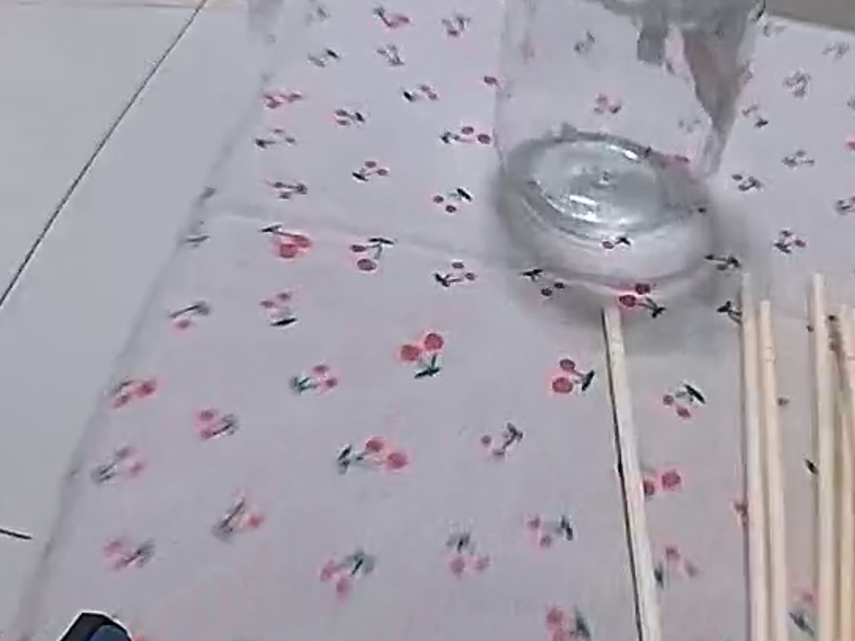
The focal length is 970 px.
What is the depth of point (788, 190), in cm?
37.6
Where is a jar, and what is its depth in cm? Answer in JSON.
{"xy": [629, 18], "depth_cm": 27.1}
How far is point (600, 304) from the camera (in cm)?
32.6
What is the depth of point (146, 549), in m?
0.25
